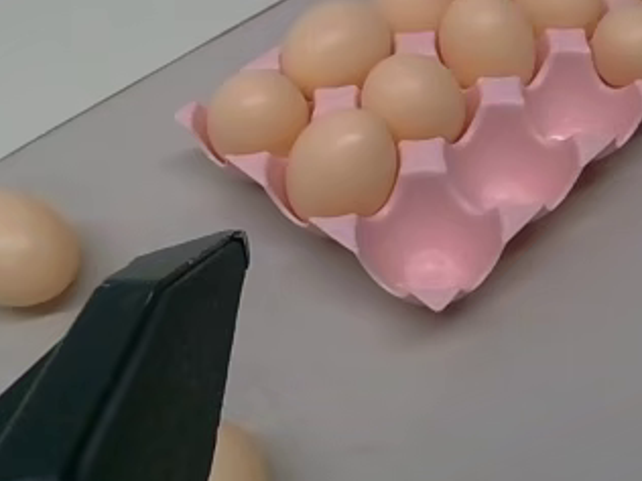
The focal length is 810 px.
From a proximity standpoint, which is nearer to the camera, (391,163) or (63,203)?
(391,163)

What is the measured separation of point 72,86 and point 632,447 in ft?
0.925

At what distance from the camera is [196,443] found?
86 millimetres

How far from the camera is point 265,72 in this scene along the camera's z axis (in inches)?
11.95

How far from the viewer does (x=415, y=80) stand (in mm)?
289

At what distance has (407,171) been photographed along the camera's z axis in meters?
0.276

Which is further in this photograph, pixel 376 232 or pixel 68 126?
pixel 68 126

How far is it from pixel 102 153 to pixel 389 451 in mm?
180

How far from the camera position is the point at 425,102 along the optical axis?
0.939 ft

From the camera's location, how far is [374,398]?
254mm

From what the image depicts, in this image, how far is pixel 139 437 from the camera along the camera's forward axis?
71 millimetres

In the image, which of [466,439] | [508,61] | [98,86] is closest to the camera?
[466,439]

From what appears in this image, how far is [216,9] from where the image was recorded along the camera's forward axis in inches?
16.09

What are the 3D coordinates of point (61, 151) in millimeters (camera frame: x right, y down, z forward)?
(-105, -37, 345)

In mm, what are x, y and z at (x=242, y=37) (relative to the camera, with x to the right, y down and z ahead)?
(-37, -99, 393)

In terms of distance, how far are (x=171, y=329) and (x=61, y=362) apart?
0.034 feet

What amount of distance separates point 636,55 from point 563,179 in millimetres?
66

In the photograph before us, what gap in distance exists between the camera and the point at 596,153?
285 mm

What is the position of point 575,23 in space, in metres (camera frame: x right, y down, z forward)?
(0.108, -0.092, 0.324)

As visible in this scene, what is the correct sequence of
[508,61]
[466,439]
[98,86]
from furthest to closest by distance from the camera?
[98,86] → [508,61] → [466,439]

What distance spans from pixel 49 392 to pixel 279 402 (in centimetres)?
19.2

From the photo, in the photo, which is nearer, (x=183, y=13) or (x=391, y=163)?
(x=391, y=163)
